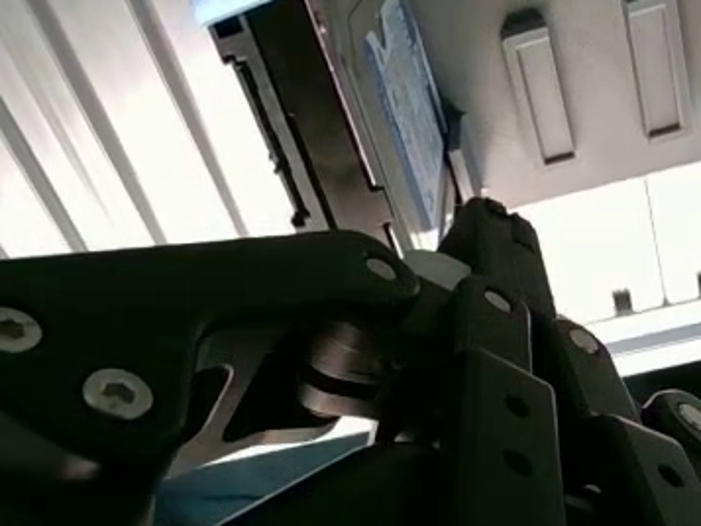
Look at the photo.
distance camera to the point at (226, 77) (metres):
0.331
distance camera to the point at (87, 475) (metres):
0.074
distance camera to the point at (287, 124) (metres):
0.173
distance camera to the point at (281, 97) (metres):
0.170
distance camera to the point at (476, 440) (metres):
0.084
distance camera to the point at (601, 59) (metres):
0.299
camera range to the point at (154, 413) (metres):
0.078
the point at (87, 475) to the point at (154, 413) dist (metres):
0.008
